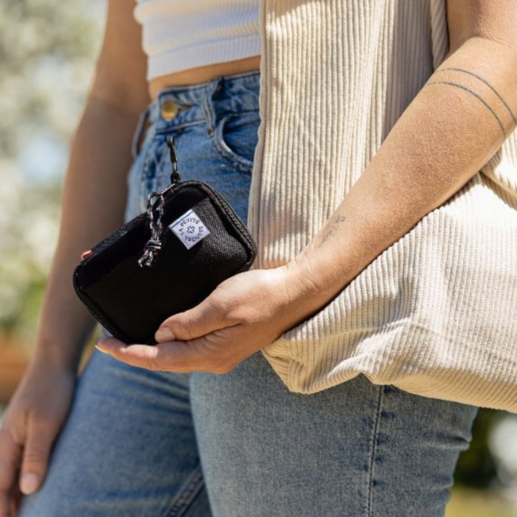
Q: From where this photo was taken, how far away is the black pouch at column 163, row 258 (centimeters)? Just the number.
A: 95.3
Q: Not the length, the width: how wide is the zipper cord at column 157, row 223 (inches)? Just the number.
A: 0.4
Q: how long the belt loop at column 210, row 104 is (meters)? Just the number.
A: 0.046
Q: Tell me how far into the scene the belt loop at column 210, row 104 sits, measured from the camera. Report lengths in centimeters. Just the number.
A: 104.5
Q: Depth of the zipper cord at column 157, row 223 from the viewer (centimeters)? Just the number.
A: 94.6
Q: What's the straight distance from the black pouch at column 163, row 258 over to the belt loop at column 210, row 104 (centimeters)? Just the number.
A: 16.0
